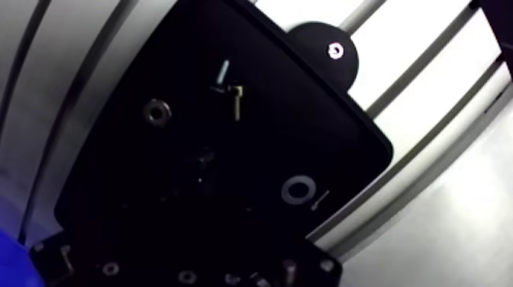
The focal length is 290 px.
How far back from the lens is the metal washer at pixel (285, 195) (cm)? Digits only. 18.8
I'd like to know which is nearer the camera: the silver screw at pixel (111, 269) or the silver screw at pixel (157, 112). silver screw at pixel (111, 269)
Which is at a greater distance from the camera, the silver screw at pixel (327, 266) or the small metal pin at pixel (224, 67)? small metal pin
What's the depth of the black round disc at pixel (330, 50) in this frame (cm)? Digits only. 14.0
